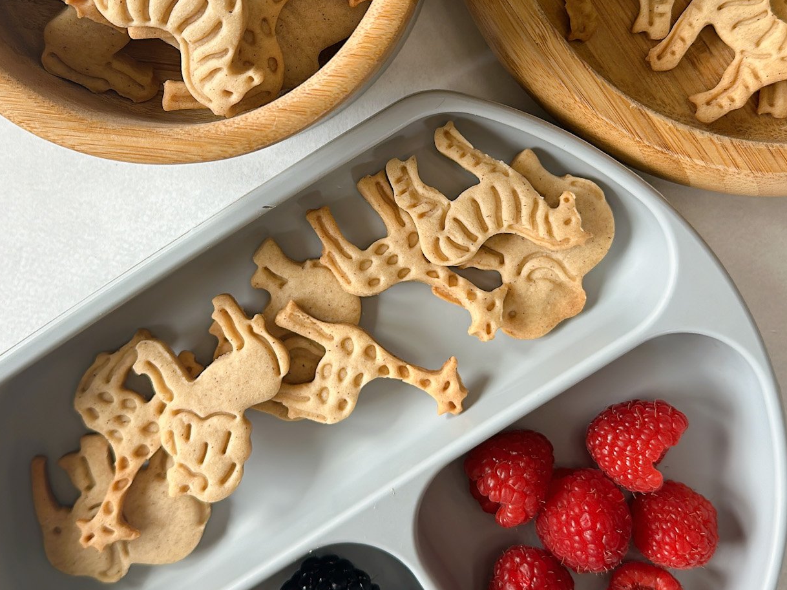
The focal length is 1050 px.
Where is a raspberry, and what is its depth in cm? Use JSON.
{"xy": [634, 442], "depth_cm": 25.2}
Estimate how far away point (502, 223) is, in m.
0.25
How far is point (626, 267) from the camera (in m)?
0.26
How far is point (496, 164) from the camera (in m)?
0.25
